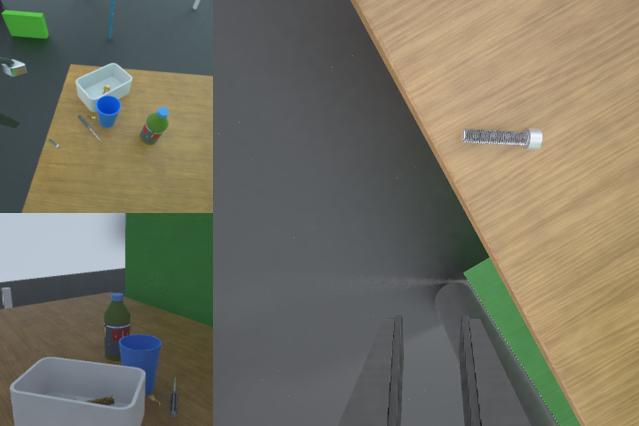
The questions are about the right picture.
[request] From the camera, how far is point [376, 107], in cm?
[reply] Estimated at 82.7 centimetres.
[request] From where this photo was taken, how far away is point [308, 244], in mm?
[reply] Maybe 880 millimetres.
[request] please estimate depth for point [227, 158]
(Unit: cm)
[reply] 80.4 centimetres from the camera.
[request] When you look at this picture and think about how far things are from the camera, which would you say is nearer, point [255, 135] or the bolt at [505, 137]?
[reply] Pretty sure it's the bolt at [505, 137].
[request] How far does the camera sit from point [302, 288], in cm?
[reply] Approximately 90.5 centimetres.
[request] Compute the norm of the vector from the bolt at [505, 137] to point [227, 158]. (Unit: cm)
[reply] Best guess: 69.6 centimetres.
